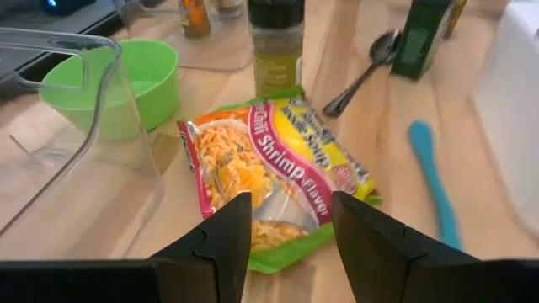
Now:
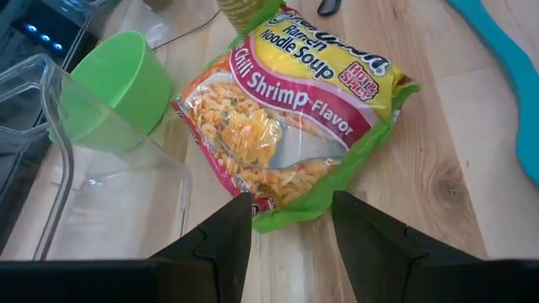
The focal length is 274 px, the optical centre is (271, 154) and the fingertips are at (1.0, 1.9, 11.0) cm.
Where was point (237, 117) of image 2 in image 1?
[238, 162]
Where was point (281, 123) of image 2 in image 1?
[274, 184]
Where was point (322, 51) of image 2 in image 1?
[326, 145]
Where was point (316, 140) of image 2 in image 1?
[297, 209]
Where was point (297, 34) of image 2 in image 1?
[310, 122]
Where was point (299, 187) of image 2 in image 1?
[269, 241]
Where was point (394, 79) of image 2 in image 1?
[368, 189]
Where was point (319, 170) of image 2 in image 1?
[290, 233]
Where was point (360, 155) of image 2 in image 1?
[324, 235]
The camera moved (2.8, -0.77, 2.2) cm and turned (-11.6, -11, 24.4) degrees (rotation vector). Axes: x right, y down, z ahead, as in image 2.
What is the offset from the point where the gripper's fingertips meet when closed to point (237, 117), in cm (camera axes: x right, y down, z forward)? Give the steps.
In image 1: (238, 162)
Lens distortion: small
With the camera's turn undone = (238, 162) rotated by (11.6, 11, -24.4) degrees = (284, 110)
Parallax in x = 284 - 237 = 47 px
Pixels from centre = 284 - 271 = 13 px
Depth = (focal length * move right - pixels from centre * move ahead) / parallax = (274 * 2.8 - 13 * 2.2) / 47 = (767.2 - 28.6) / 47 = 738.6 / 47 = 15.7 cm
Right of the camera = (x - centre x) * depth / focal length = (237 - 271) * 15.7 / 274 = -1.9 cm
Down from the camera = (y - centre y) * depth / focal length = (117 - 154) * 15.7 / 274 = -2.1 cm
Offset = (right, down, depth) - fingertips = (-1.9, -2.1, 15.7) - (1.0, 1.9, 11.0) = (-2.9, -4.0, 4.7) cm
Between the fingers? no
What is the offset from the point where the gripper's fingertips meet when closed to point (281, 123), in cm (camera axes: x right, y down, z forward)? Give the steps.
In image 1: (274, 184)
Lens distortion: small
With the camera's turn undone = (274, 184) rotated by (11.6, 11, -24.4) degrees = (327, 115)
Parallax in x = 327 - 281 = 46 px
Pixels from centre = 327 - 271 = 56 px
Depth = (focal length * move right - pixels from centre * move ahead) / parallax = (274 * 2.8 - 56 * 2.2) / 46 = (767.2 - 123.2) / 46 = 644 / 46 = 14.0 cm
Right of the camera = (x - centre x) * depth / focal length = (281 - 271) * 14.0 / 274 = 0.5 cm
Down from the camera = (y - centre y) * depth / focal length = (123 - 154) * 14.0 / 274 = -1.6 cm
Offset = (right, down, depth) - fingertips = (0.5, -1.6, 14.0) - (1.0, 1.9, 11.0) = (-0.5, -3.5, 3.0) cm
Between the fingers? no
